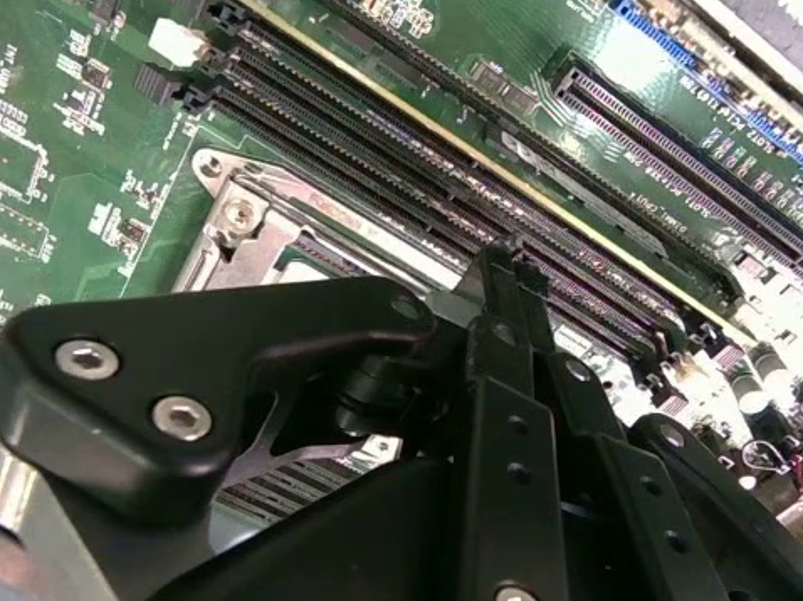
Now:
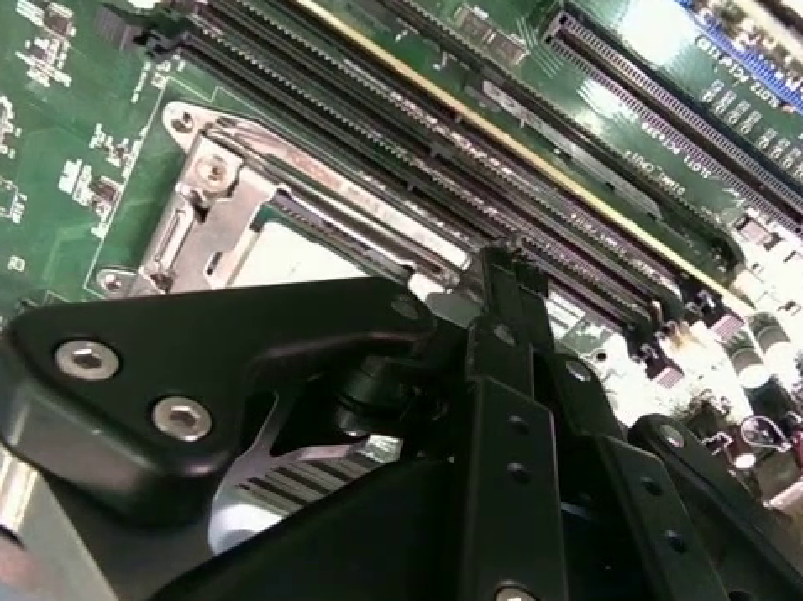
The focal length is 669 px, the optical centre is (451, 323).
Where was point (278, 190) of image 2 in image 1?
[302, 232]
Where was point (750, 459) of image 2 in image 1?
[750, 481]
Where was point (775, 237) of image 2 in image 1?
[771, 271]
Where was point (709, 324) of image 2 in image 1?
[712, 354]
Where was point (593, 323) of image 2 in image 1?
[600, 353]
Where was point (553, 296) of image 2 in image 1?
[562, 328]
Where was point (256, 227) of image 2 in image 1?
[280, 266]
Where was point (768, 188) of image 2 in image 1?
[764, 227]
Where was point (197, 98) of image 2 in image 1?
[225, 145]
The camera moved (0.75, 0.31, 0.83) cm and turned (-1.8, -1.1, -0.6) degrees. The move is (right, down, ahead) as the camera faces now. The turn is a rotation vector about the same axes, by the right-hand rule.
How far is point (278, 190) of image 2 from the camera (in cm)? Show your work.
Same point in image 1: (302, 232)
Lens distortion: small
Corrected for the turn = (302, 232) rotated by (1.8, 1.1, 0.6) degrees = (316, 209)
Shift in x = 316 - 278 = 38 px
Pixels from centre = 316 - 451 = -135 px
Depth = (focal length * move right - pixels from centre * move ahead) / shift = (669 * 0.75 - (-135) * 0.83) / 38 = (501.75 - (-112.05)) / 38 = 613.8 / 38 = 16.2 cm
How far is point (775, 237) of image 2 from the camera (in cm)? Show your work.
Same point in image 1: (771, 271)
Lens distortion: small
Corrected for the turn = (771, 271) rotated by (1.8, 1.1, 0.6) degrees = (789, 253)
Shift in y = 253 - 237 = 16 px
Pixels from centre = 253 - 323 = -70 px
Depth = (focal length * move down - pixels from centre * move ahead) / shift = (669 * 0.31 - (-70) * 0.83) / 16 = (207.39 - (-58.1)) / 16 = 265.49 / 16 = 16.6 cm
